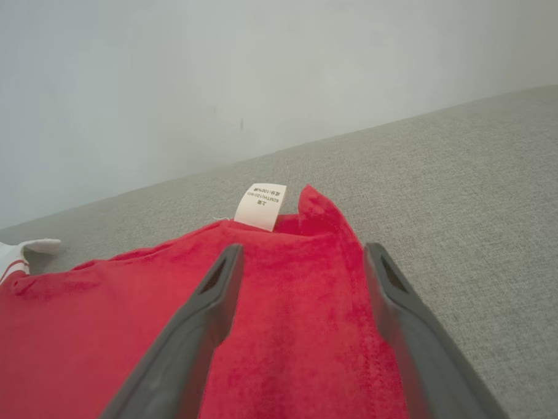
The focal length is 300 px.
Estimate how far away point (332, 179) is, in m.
0.249
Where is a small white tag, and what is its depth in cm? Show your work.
Pixel: (258, 210)
Endpoints: (253, 225), (266, 183)
Size in the image = sqrt((266 - 253)^2 + (225 - 183)^2) = 44 px
Physical size: about 3.0 cm
Distance = focal length * physical size / size in the image = 300 * 3.0 / 44 = 20.5 cm
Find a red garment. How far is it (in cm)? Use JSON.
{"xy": [48, 343], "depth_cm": 16.4}
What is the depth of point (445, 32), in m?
0.383
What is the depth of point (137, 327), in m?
0.158
